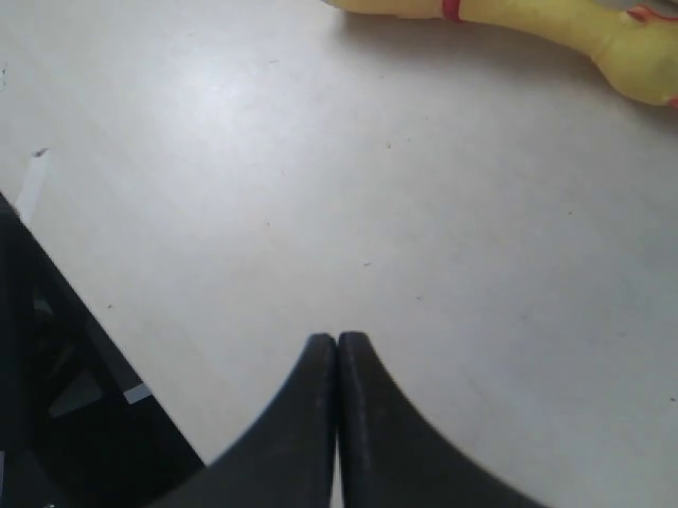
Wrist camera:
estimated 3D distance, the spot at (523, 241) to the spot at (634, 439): 11.8 cm.
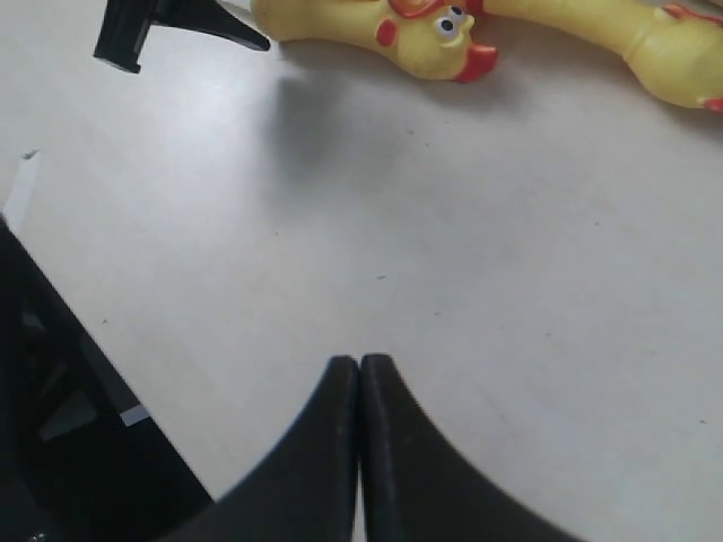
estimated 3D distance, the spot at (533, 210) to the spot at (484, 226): 2.9 cm.
